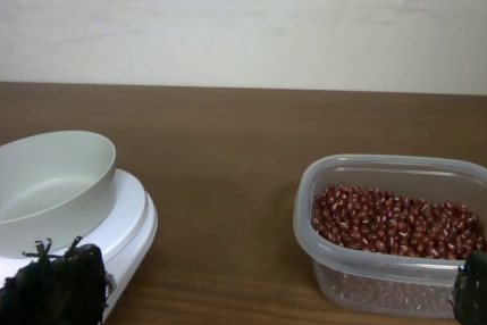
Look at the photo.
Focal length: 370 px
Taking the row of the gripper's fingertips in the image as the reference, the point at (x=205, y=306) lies below it.
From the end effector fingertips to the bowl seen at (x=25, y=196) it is 32.6 cm.
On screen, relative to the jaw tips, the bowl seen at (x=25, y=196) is higher.
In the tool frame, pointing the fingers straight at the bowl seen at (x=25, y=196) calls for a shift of 23.3 cm to the left and 11.6 cm down.
